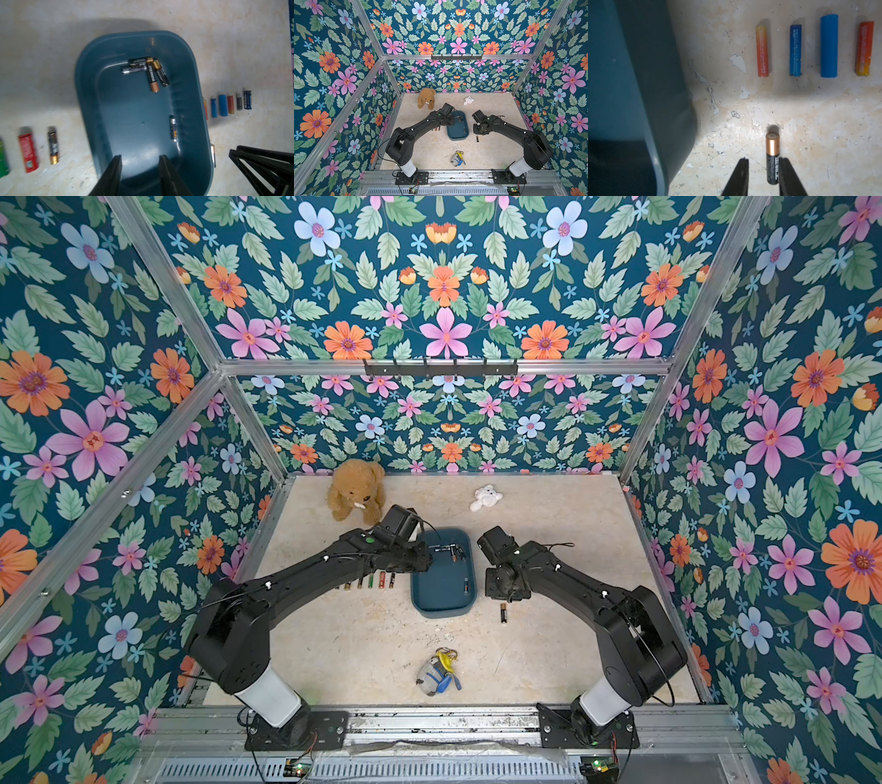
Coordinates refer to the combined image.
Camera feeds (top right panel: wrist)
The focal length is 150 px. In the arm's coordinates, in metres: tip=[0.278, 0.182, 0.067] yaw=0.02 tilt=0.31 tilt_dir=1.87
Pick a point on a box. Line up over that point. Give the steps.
Box: at (599, 68)
Spot straight below the gripper: (762, 126)
Gap right in the image ≈ -0.167 m
Gap up in the image ≈ 0.054 m
Image right, in the arm's axes = (cos(yaw), sin(yaw)) = (cos(0.02), sin(0.02)) = (1.000, 0.020)
Image up, in the arm's axes = (-sin(yaw), cos(yaw)) = (-0.020, 1.000)
Move = gap right × image right + gap up × image up = -0.167 × (1.000, 0.020) + 0.054 × (-0.020, 1.000) = (-0.168, 0.051) m
New position = tip + move = (0.278, 0.182) + (-0.168, 0.051) = (0.110, 0.233) m
Length of the move = √((-0.168)² + 0.051²) = 0.176 m
Lined up already (within 0.02 m)? 0.176 ≥ 0.02, so no
